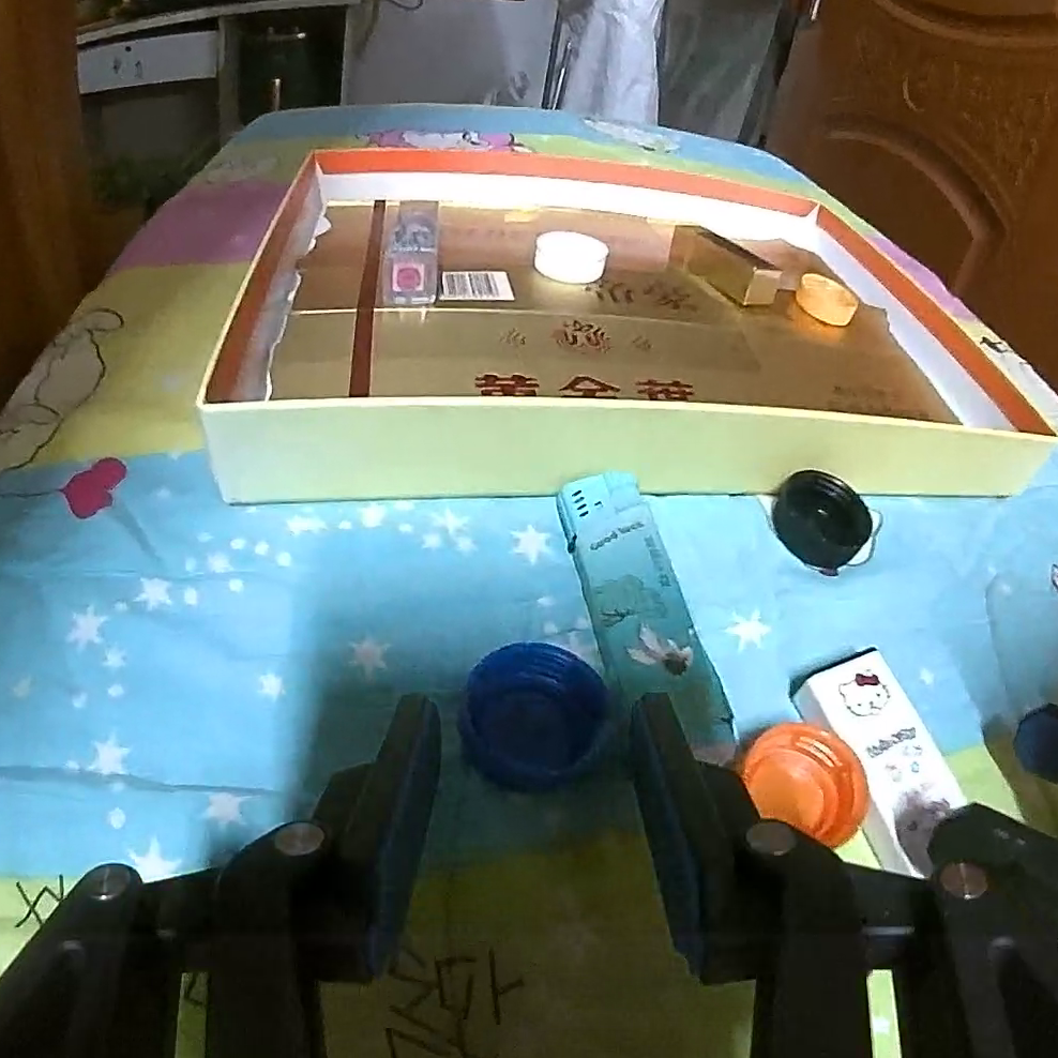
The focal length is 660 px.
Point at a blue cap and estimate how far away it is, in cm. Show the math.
Position in the image: (530, 716)
Endpoints: (532, 642), (540, 792)
Span in pixels = sqrt((540 - 532)^2 + (792 - 642)^2) = 150 px
True span ≈ 3.1 cm
Distance = focal length * true span / span in pixels = 660 * 3.1 / 150 = 13.6 cm
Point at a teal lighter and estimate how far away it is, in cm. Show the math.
Position in the image: (639, 609)
Endpoints: (596, 639), (685, 603)
Span in pixels = sqrt((685 - 596)^2 + (639 - 603)^2) = 96 px
True span ≈ 2.3 cm
Distance = focal length * true span / span in pixels = 660 * 2.3 / 96 = 15.8 cm
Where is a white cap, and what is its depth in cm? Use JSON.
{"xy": [572, 256], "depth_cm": 24.9}
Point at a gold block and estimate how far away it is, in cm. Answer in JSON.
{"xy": [735, 270], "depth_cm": 26.1}
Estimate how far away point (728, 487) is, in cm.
18.8
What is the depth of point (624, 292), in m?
0.257
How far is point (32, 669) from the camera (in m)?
0.118
